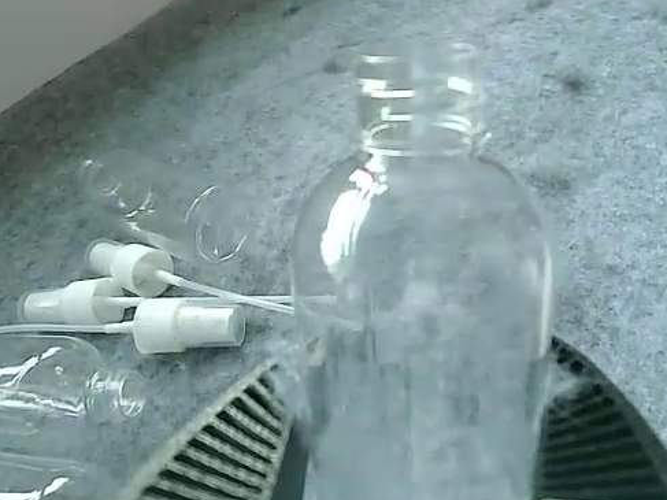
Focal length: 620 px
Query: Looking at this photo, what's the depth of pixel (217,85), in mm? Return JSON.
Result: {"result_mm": 432}
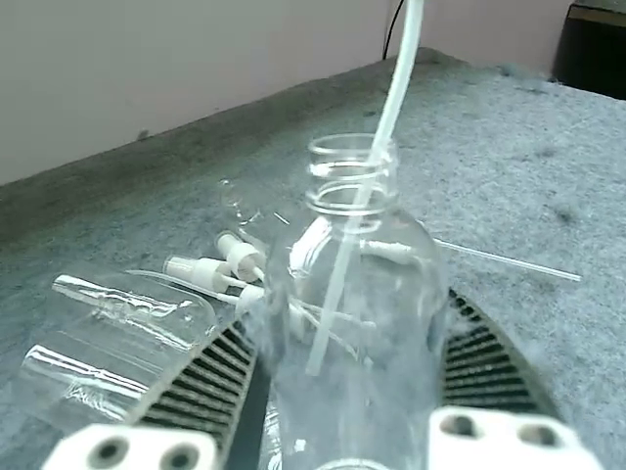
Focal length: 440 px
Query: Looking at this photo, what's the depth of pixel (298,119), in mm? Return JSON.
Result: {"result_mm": 510}
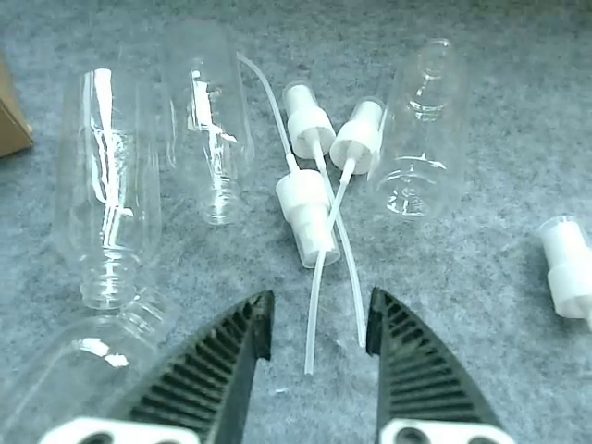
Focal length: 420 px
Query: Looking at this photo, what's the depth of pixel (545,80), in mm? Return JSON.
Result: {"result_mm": 258}
